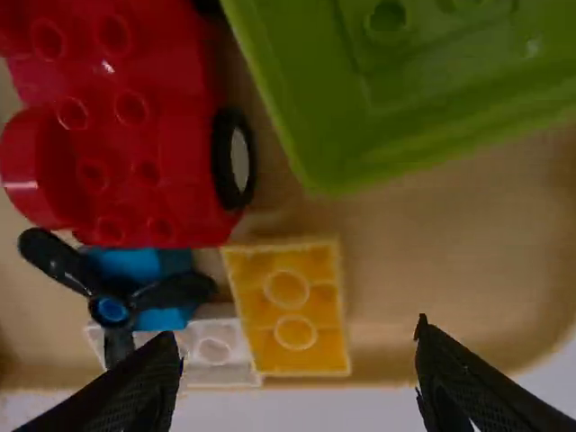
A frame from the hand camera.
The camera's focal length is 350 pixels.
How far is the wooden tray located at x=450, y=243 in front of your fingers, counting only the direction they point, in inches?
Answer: 1.1 in.
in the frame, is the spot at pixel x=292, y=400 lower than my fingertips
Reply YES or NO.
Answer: YES.
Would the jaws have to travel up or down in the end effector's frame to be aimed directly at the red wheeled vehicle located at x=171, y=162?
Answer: Up.
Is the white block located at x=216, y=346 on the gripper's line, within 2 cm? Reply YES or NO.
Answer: NO.
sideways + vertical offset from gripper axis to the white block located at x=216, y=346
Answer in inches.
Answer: Left 1.2 in; down 1.0 in.
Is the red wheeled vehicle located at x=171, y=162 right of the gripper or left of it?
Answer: Left.
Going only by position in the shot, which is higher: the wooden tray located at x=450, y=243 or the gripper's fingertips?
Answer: The wooden tray located at x=450, y=243.
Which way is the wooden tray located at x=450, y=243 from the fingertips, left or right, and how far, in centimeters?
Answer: Right 4.9 cm.
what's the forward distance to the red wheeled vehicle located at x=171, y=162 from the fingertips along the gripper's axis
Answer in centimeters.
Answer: 0.8 cm.
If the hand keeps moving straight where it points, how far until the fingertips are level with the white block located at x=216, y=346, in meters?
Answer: 0.026 m.
